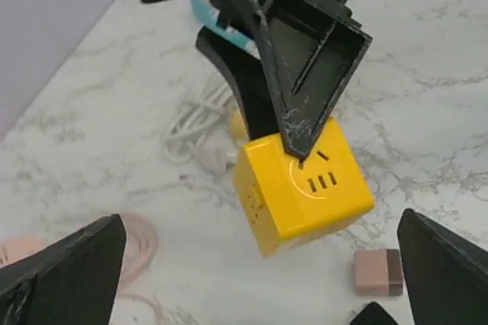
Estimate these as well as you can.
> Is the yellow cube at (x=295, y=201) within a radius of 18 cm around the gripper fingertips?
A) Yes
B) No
A
